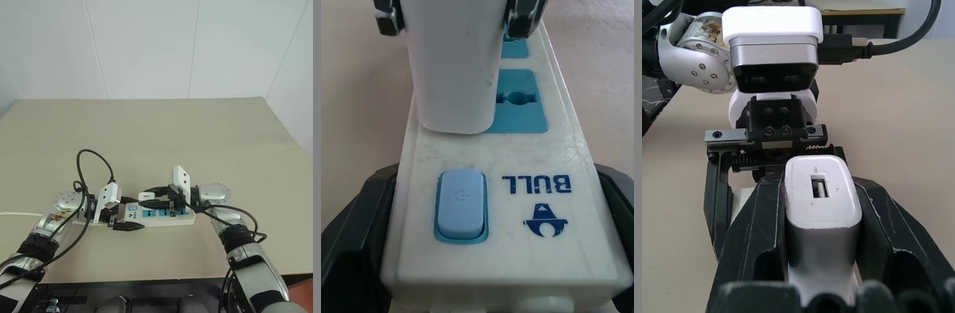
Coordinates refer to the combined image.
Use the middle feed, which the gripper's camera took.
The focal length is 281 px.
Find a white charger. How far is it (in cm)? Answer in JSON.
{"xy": [451, 57], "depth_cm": 6.9}
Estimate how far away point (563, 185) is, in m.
0.08
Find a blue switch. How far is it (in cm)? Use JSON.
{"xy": [461, 204], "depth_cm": 7.0}
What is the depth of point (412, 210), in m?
0.07
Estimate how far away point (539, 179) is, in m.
0.08
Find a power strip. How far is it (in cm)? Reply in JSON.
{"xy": [547, 213], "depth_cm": 7.1}
